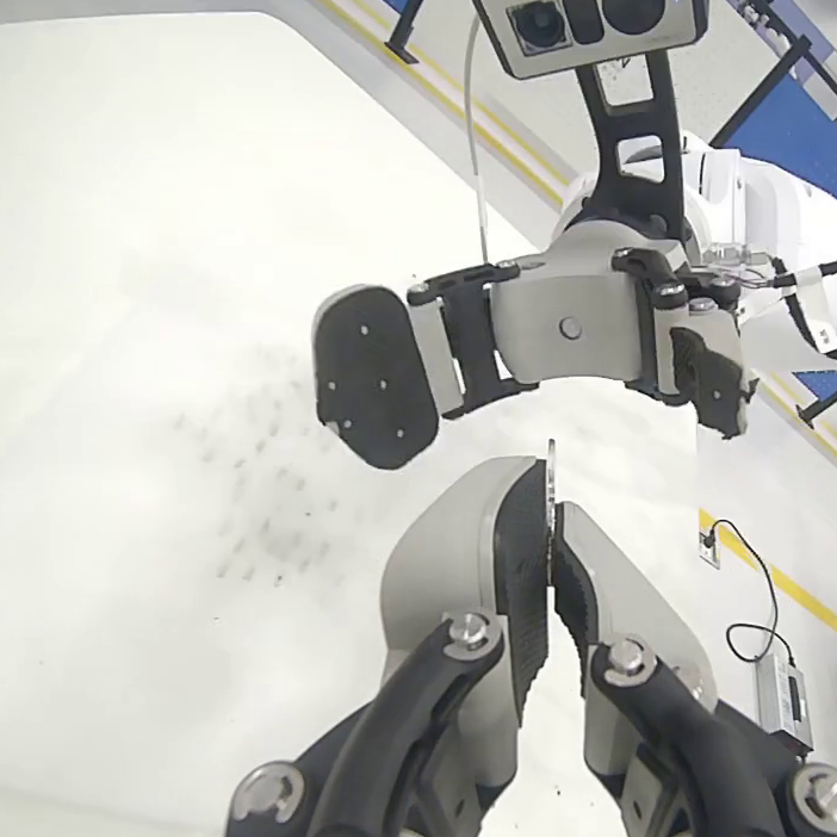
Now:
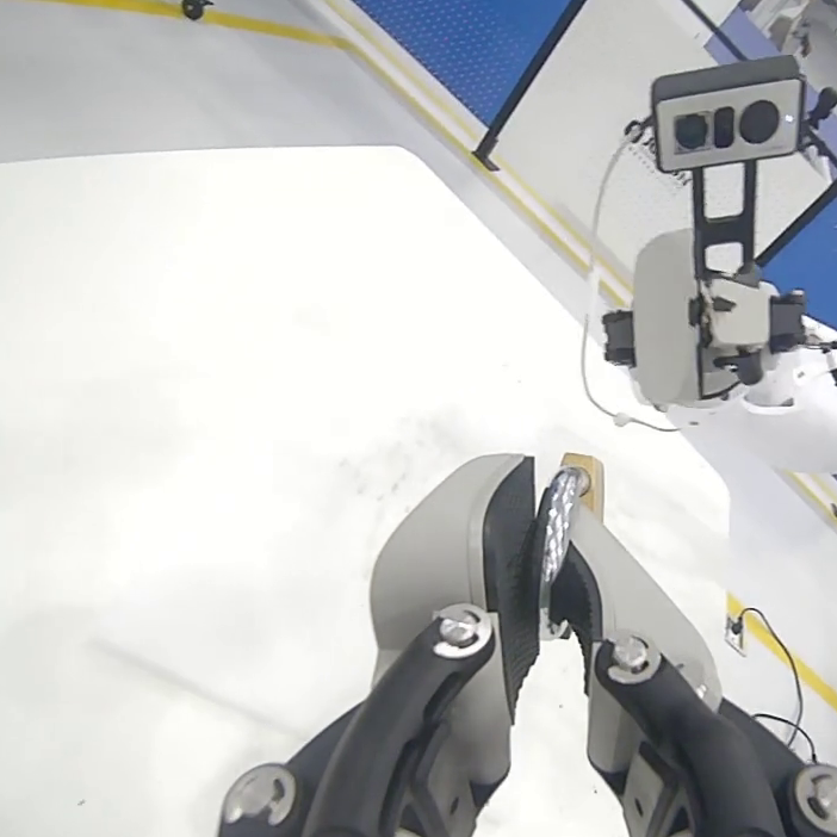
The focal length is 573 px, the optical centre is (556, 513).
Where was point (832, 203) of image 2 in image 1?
[785, 78]
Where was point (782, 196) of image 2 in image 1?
[730, 75]
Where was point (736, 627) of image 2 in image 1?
[708, 541]
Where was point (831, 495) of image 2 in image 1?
[795, 396]
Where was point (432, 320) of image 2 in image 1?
[311, 221]
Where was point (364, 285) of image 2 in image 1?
[210, 180]
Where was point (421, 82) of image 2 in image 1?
out of view
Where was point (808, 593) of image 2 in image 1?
[776, 499]
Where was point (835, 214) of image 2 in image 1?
[789, 91]
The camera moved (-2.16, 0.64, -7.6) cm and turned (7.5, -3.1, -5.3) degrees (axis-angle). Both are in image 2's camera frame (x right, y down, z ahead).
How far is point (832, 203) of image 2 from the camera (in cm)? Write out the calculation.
In image 1: (785, 78)
Lens distortion: too large to triangulate
Estimated depth ≈ 261.4 cm
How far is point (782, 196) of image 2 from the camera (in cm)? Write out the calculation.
In image 1: (730, 75)
Lens distortion: too large to triangulate
Estimated depth ≈ 267.0 cm
